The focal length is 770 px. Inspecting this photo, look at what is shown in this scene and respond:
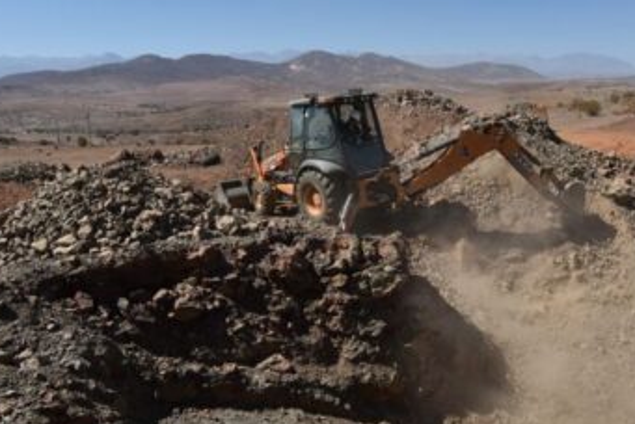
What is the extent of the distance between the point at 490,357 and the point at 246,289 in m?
2.56

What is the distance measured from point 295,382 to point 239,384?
50cm

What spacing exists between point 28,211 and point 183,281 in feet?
8.76

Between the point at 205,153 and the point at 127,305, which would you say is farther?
the point at 205,153

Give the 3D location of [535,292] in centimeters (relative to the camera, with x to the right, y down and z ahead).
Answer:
(270, 100, 934)

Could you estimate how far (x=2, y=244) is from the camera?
334 inches

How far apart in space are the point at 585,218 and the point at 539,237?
80 centimetres

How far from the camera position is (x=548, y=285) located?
9394 mm

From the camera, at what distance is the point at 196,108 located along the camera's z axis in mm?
78380

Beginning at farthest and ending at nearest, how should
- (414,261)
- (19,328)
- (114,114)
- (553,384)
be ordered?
(114,114) > (414,261) > (553,384) > (19,328)

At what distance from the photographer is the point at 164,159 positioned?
79.4 ft

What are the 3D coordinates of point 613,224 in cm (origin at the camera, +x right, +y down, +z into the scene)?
(413, 17, 1043)

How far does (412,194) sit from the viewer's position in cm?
1034

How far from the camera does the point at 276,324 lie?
7193 millimetres

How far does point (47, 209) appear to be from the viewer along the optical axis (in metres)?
8.69

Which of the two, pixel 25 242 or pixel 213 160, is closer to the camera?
pixel 25 242

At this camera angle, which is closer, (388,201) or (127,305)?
(127,305)

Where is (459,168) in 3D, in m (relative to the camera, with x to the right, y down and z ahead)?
(1.92, -0.59, 10.24)

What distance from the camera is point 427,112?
16.7m

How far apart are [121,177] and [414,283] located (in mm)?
3649

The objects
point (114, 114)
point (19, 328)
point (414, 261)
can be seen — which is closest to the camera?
point (19, 328)

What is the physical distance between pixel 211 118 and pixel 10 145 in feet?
82.7

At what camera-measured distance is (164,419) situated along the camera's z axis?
6.23 metres
